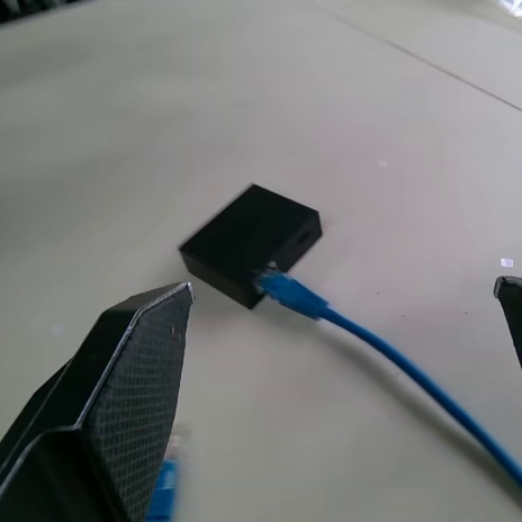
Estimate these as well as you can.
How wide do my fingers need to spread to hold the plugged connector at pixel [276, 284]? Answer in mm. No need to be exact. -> 12
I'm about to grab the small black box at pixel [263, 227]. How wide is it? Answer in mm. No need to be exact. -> 56
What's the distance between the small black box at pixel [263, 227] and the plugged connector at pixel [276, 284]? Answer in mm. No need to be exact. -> 33
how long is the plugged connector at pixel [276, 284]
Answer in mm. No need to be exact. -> 31
